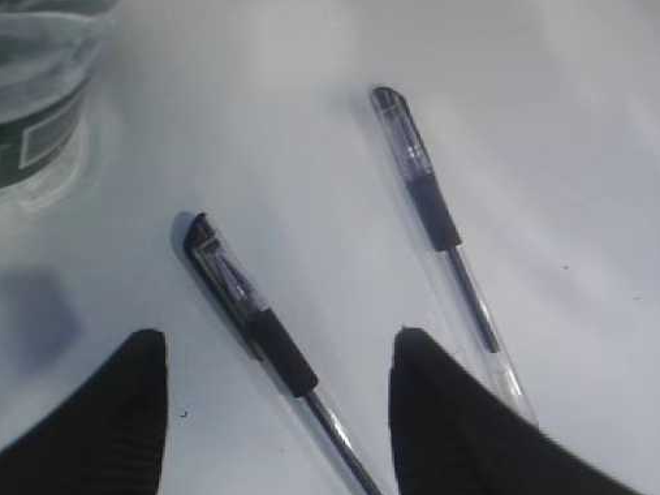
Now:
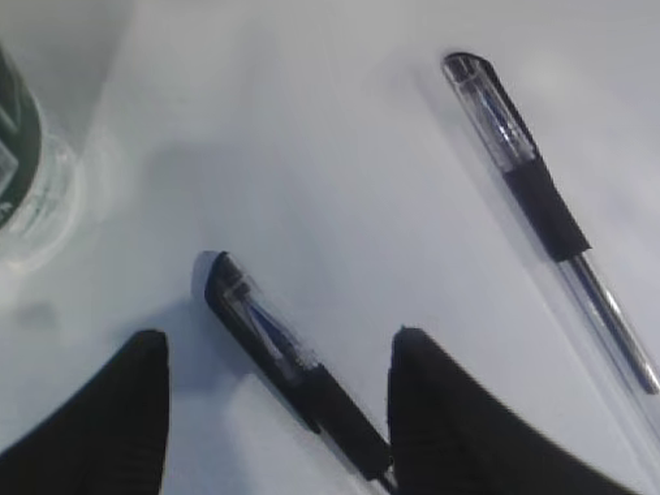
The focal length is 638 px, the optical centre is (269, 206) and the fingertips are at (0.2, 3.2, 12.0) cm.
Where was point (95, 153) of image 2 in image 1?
[98, 120]
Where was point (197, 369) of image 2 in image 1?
[170, 303]
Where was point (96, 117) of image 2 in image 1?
[102, 92]
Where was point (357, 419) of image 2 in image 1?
[293, 351]
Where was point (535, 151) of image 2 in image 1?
[430, 168]
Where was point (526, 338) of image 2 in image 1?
[413, 305]
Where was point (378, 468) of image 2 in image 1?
[304, 389]
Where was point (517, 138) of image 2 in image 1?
[419, 157]
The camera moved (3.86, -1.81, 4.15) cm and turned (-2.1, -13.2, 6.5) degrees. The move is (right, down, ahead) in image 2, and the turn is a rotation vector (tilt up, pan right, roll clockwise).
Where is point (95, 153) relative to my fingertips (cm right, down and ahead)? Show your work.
Match in image 1: (98, 120)
Lens distortion: small
With the camera's turn undone = (98, 120) rotated by (2.1, 13.2, -6.5) degrees = (239, 111)
Shift in x = 239 − 95 = 144 px
Pixels from centre = 239 − 269 = -30 px
Depth = (focal length × move right − pixels from centre × move ahead) / shift = (638 × 3.86 − (-30) × 4.15) / 144 = (2462.68 − (-124.5)) / 144 = 2587.18 / 144 = 18.0 cm
Right of the camera = (x − centre x) × depth / focal length = (95 − 269) × 18.0 / 638 = -4.9 cm
Down from the camera = (y − centre y) × depth / focal length = (153 − 206) × 18.0 / 638 = -1.5 cm
Offset = (right, down, depth) − fingertips = (-4.9, -1.5, 18.0) − (0.2, 3.2, 12.0) = (-5.1, -4.7, 6.0) cm
Would closing now pinch that exact spot? no
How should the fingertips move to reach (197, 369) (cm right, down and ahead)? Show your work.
Match in image 1: (170, 303)
Lens distortion: small
With the camera's turn undone = (170, 303) rotated by (2.1, 13.2, -6.5) degrees = (328, 281)
Shift in x = 328 − 197 = 131 px
Pixels from centre = 328 − 269 = 59 px
Depth = (focal length × move right − pixels from centre × move ahead) / shift = (638 × 3.86 − 59 × 4.15) / 131 = (2462.68 − 244.85) / 131 = 2217.83 / 131 = 16.9 cm
Right of the camera = (x − centre x) × depth / focal length = (197 − 269) × 16.9 / 638 = -1.9 cm
Down from the camera = (y − centre y) × depth / focal length = (369 − 206) × 16.9 / 638 = 4.3 cm
Offset = (right, down, depth) − fingertips = (-1.9, 4.3, 16.9) − (0.2, 3.2, 12.0) = (-2.1, 1.1, 4.9) cm
Would closing now pinch that exact spot? no
